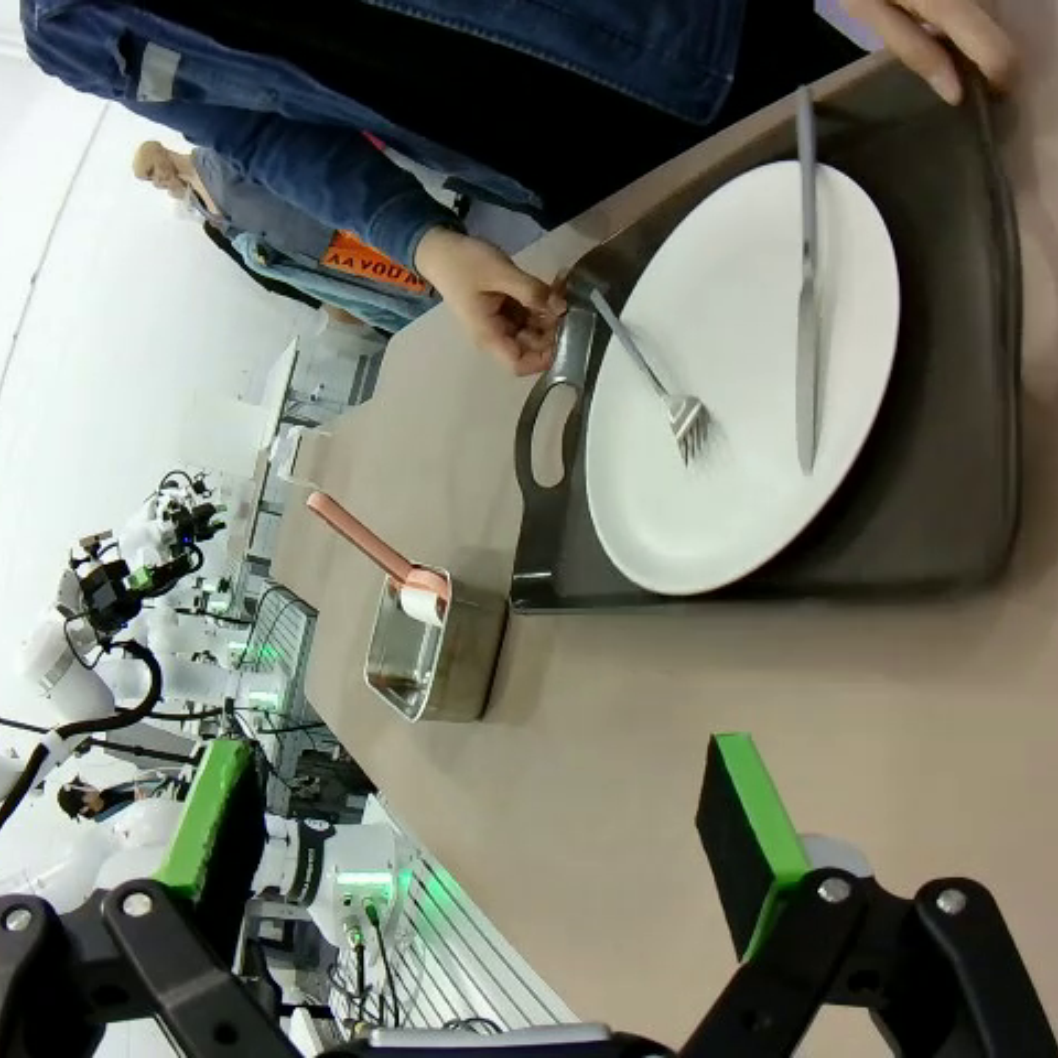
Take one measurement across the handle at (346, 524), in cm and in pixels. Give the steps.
Real size ≈ 10.7 cm
Opposite edges: (312, 496), (409, 576)
Apparent size = √((409 - 312)² + (576 - 496)²) = 126 px
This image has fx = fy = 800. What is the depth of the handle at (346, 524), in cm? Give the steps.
Distance = focal length × real size / apparent size = 800 × 10.7 / 126 = 67.9 cm
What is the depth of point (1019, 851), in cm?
23.0
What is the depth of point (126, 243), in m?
4.223
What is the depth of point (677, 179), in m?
0.555
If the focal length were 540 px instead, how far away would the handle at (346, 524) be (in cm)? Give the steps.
Distance = focal length × real size / apparent size = 540 × 10.7 / 126 = 45.9 cm
